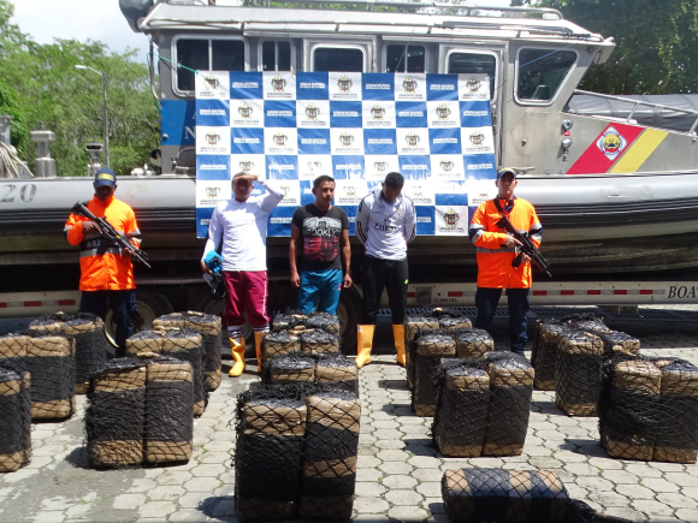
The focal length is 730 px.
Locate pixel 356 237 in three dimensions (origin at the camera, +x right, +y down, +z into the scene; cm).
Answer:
(7, -22, 670)

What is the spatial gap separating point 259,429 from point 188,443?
3.27 ft

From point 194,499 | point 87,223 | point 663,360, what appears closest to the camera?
point 194,499

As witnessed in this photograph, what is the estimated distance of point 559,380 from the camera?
17.8ft

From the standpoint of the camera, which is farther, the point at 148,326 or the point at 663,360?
the point at 148,326

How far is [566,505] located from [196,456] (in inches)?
84.0

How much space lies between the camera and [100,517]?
351 cm

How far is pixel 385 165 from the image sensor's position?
6837 millimetres

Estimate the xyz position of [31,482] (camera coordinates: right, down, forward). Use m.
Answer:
(-1.74, 1.21, 3.92)

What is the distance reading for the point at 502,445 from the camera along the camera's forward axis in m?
4.35

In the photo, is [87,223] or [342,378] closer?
[342,378]

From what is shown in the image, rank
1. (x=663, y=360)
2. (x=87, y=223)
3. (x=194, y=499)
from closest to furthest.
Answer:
(x=194, y=499), (x=663, y=360), (x=87, y=223)

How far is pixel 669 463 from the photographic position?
170 inches

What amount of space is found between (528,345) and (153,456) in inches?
185

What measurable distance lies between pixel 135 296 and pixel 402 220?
7.68 feet

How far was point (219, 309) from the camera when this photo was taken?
681 centimetres

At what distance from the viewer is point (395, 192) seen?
616 cm

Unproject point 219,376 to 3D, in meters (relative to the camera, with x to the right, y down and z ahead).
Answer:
(-1.04, 0.93, 5.80)

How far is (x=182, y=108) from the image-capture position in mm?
7143

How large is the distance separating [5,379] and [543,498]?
115 inches

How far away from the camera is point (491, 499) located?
11.4 ft

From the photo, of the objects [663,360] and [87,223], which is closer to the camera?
[663,360]

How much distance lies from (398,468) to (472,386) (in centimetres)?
64
